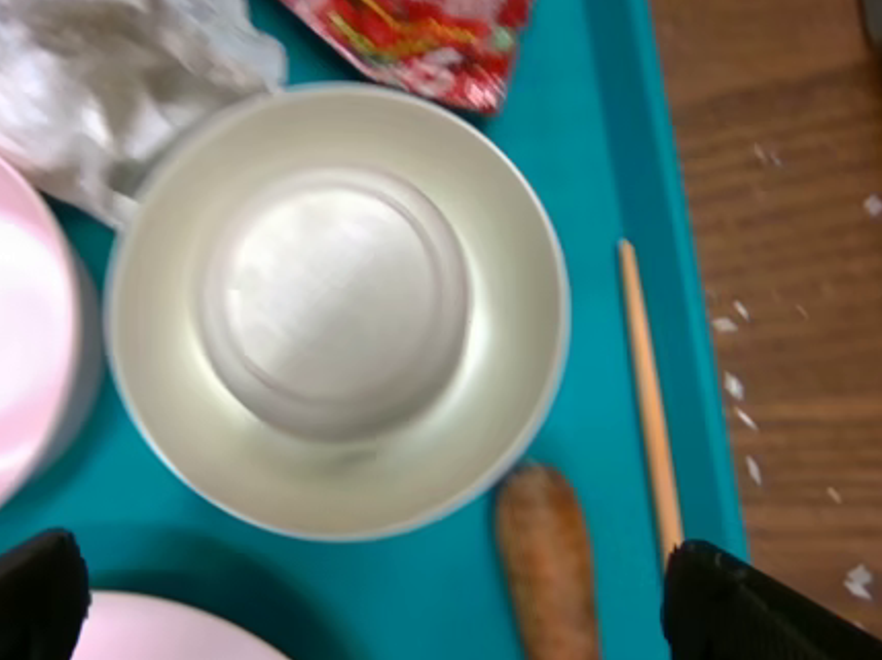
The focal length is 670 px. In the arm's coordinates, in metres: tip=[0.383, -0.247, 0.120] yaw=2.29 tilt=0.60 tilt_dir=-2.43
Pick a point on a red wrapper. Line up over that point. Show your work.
Red wrapper: pixel (424, 19)
Spot straight below the gripper: (369, 507)
Gap right in the image ~ 0.015 m
Gap up in the image ~ 0.151 m
Image right, in the arm's axes = (cos(yaw), sin(yaw)) = (cos(2.29), sin(2.29)) = (-0.659, 0.752)
Image up, in the arm's axes = (-sin(yaw), cos(yaw)) = (-0.752, -0.659)
Move = gap right * image right + gap up * image up = 0.015 * (-0.659, 0.752) + 0.151 * (-0.752, -0.659) = (-0.123, -0.088) m
New position = tip + move = (0.383, -0.247) + (-0.123, -0.088) = (0.260, -0.335) m
Distance to move = sqrt((-0.123)**2 + (-0.088)**2) = 0.151 m
Lined up before moving (within 0.02 m)? 0.151 >= 0.02, so no
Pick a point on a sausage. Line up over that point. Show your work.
Sausage: pixel (543, 539)
Spot straight below the gripper: (369, 507)
Gap right in the image ~ 0.049 m
Gap up in the image ~ -0.011 m
Image right, in the arm's axes = (cos(yaw), sin(yaw)) = (cos(2.29), sin(2.29)) = (-0.659, 0.752)
Image up, in the arm's axes = (-sin(yaw), cos(yaw)) = (-0.752, -0.659)
Move = gap right * image right + gap up * image up = 0.049 * (-0.659, 0.752) + (-0.011) * (-0.752, -0.659) = (-0.024, 0.044) m
New position = tip + move = (0.383, -0.247) + (-0.024, 0.044) = (0.359, -0.203) m
Distance to move = sqrt((-0.024)**2 + 0.044**2) = 0.050 m
Lined up before moving (within 0.02 m)? 0.050 >= 0.02, so no
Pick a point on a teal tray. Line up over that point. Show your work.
Teal tray: pixel (383, 609)
Spot straight below the gripper: (369, 507)
Gap right in the image ~ 0.005 m
Gap up in the image ~ -0.037 m
Image right, in the arm's axes = (cos(yaw), sin(yaw)) = (cos(2.29), sin(2.29)) = (-0.659, 0.752)
Image up, in the arm's axes = (-sin(yaw), cos(yaw)) = (-0.752, -0.659)
Move = gap right * image right + gap up * image up = 0.005 * (-0.659, 0.752) + (-0.037) * (-0.752, -0.659) = (0.025, 0.028) m
New position = tip + move = (0.383, -0.247) + (0.025, 0.028) = (0.408, -0.219) m
Distance to move = sqrt(0.025**2 + 0.028**2) = 0.038 m
Lined up before moving (within 0.02 m)? 0.038 >= 0.02, so no
